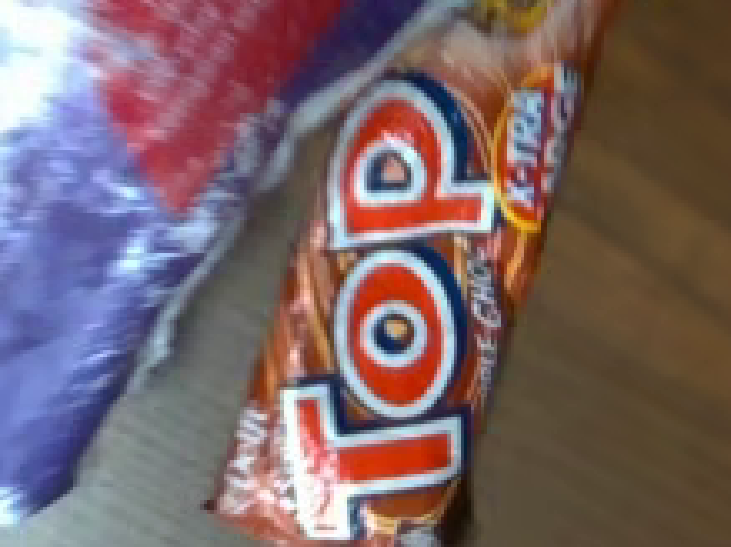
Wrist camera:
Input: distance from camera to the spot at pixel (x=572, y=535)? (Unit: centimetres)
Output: Estimated at 24.2cm.
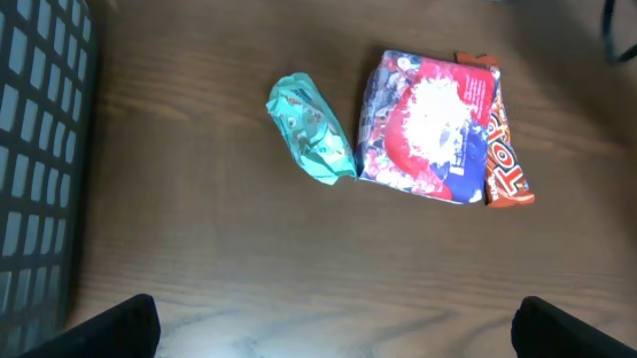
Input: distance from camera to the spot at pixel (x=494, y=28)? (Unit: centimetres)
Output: Estimated at 44.1cm.
